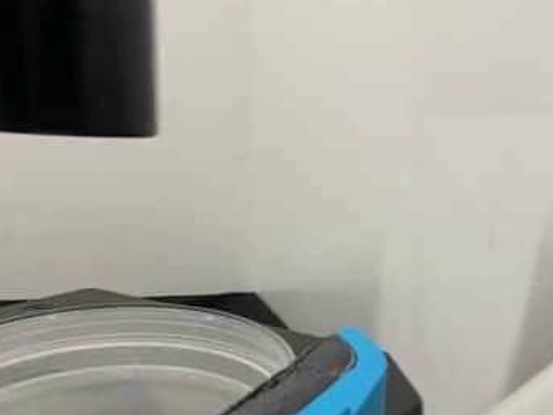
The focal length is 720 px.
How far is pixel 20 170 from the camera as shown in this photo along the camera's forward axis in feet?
2.491

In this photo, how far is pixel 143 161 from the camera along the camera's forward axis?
2.590 feet

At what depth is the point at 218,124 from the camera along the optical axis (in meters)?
0.804

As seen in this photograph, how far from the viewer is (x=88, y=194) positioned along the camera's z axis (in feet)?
2.568

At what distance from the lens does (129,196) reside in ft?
2.606

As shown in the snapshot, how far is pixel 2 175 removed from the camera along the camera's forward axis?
29.78 inches
